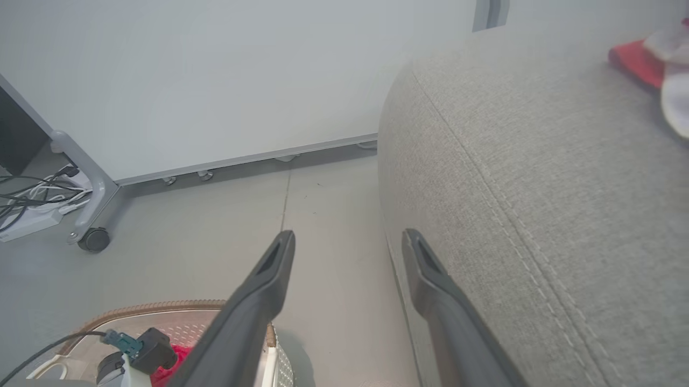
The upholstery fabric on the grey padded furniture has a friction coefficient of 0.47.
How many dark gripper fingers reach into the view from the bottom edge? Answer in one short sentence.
There are two dark gripper fingers.
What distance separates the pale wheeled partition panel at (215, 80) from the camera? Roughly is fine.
55 cm
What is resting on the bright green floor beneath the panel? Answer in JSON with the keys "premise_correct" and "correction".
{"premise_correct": false, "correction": "The floor is pale grey, not bright green."}
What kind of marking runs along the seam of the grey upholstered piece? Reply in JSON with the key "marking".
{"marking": "a line of stitching"}
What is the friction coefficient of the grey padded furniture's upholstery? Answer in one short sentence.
The upholstery's friction coefficient is 0.47.
